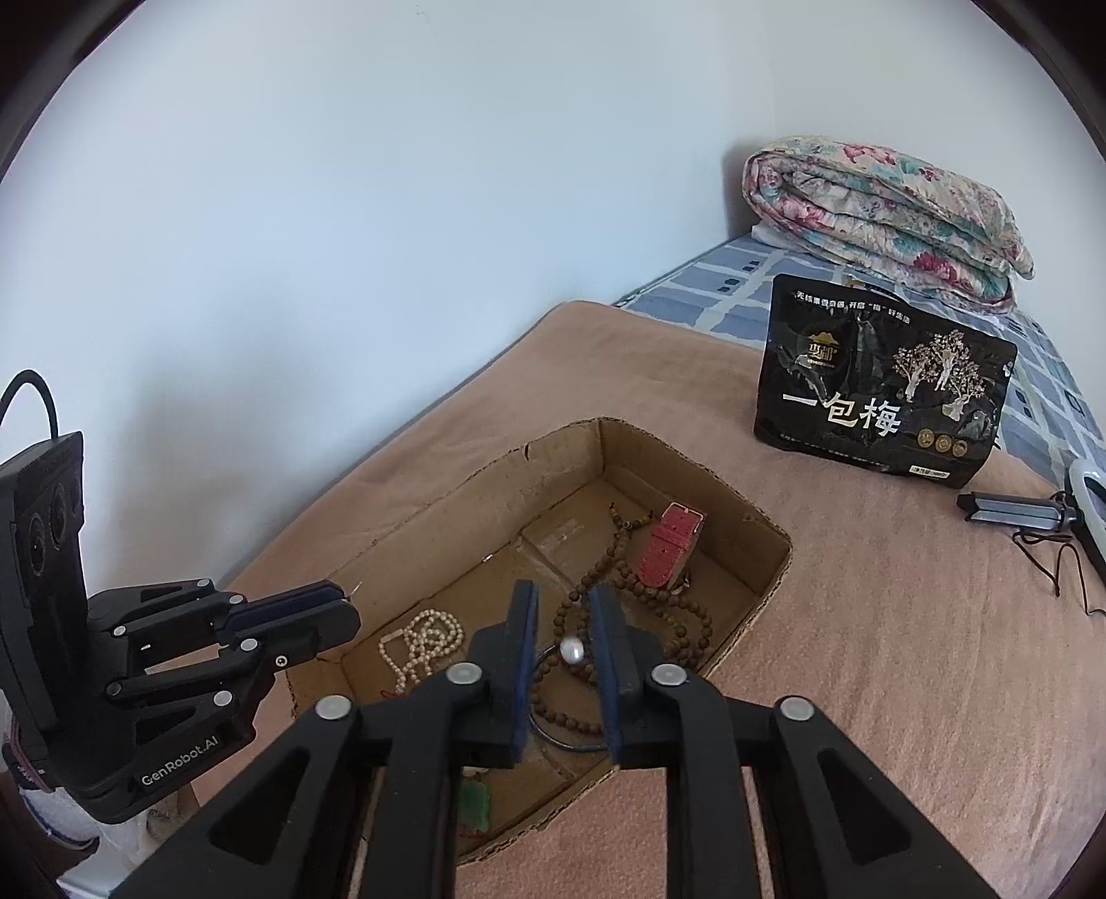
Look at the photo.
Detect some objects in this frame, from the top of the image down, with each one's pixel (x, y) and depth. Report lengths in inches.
1. cardboard box: [539, 513]; 12.1 in
2. red leather strap: [672, 538]; 8.5 in
3. brown bead necklace: [613, 569]; 10.6 in
4. white pearl necklace: [431, 635]; 9.8 in

